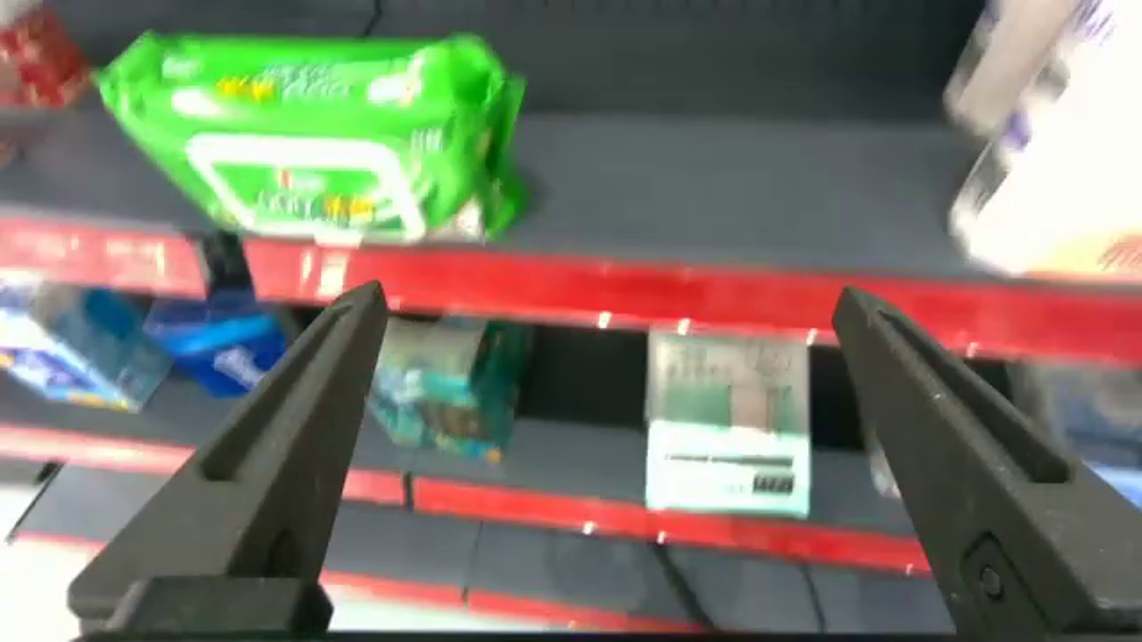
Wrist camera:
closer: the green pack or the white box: the green pack
